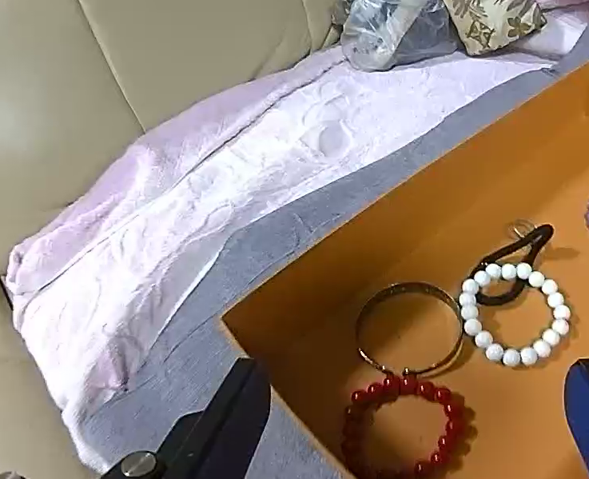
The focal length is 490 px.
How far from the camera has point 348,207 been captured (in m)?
0.353

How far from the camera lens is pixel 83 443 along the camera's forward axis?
0.288 metres

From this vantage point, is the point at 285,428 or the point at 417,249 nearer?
the point at 285,428

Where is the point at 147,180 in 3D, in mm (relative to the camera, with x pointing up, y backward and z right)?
(52, -430, -135)

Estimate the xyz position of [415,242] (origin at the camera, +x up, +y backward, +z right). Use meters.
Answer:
(-0.002, -0.305, 0.077)

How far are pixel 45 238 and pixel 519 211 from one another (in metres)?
0.396

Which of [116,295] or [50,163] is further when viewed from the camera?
[50,163]

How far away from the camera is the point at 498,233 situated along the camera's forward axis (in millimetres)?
302

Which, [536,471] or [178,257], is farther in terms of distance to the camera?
[178,257]

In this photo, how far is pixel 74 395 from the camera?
303 mm

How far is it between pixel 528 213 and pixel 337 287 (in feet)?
0.473

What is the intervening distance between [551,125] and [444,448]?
0.890ft

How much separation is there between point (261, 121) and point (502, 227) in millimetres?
267

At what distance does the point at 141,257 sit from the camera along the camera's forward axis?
1.244ft

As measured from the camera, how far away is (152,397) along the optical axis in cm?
29.2

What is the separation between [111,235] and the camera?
0.408 metres

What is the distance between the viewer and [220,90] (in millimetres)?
505

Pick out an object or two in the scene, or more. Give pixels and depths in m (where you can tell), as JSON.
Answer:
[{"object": "pink sheet", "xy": [223, 185], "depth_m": 0.416}, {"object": "gold bangle", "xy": [411, 329]}, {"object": "beige leather sofa", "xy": [55, 25], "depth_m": 0.410}]
